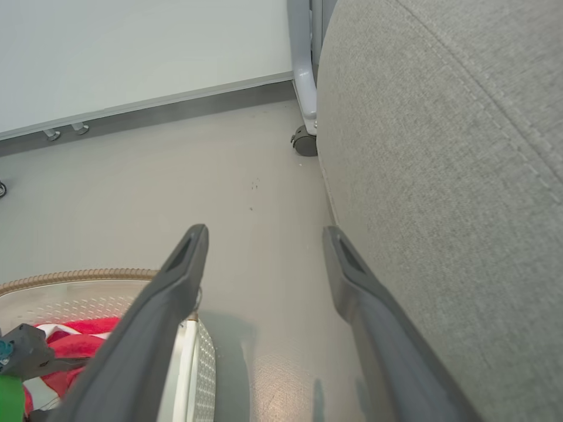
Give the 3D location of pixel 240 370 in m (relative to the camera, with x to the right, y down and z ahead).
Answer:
(-0.053, 0.208, 0.371)

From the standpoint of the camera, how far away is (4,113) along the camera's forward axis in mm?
604

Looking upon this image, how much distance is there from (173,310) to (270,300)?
359 mm

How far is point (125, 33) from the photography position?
52.4 cm

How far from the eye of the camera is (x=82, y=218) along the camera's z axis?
553 mm

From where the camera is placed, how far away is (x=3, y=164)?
697mm

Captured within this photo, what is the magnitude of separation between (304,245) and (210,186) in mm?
227

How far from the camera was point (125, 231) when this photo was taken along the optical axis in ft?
1.711

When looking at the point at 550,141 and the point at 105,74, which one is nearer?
the point at 550,141

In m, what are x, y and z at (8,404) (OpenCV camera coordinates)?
(-0.211, 0.151, 0.194)

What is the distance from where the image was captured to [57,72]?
0.558 metres

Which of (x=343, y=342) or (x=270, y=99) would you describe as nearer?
(x=343, y=342)

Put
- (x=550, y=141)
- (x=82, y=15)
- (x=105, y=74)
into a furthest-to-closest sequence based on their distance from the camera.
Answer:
1. (x=105, y=74)
2. (x=82, y=15)
3. (x=550, y=141)

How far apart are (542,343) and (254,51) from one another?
0.638m

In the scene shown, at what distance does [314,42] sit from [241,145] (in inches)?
10.03

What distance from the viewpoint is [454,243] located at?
135 millimetres

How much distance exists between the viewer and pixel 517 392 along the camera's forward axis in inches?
4.16

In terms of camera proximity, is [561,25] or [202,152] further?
[202,152]

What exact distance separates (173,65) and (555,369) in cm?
68.8

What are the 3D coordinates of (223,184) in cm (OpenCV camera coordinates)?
(-11.5, -5.3, 56.4)

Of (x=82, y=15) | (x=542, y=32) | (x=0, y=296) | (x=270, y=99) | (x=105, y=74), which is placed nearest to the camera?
(x=542, y=32)

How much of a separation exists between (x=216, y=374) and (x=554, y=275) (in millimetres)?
374

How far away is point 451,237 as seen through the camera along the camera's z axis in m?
0.137
